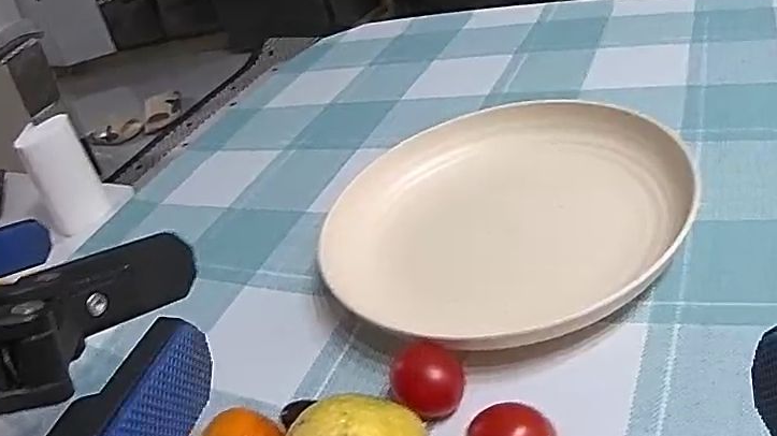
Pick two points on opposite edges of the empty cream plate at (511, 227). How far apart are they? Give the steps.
Physical size: about 19.6 cm
Edges: (319, 274), (698, 180)
Size in pixels = sqrt((698 - 319)^2 + (274 - 180)^2) = 390 px
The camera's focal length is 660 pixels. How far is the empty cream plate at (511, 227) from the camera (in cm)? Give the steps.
Distance = focal length * physical size / size in pixels = 660 * 19.6 / 390 = 33.2 cm
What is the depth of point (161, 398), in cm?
8.9
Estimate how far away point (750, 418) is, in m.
0.222
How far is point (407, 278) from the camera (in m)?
0.340
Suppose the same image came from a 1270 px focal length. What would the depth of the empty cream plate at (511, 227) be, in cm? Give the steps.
Distance = focal length * physical size / size in pixels = 1270 * 19.6 / 390 = 63.8 cm
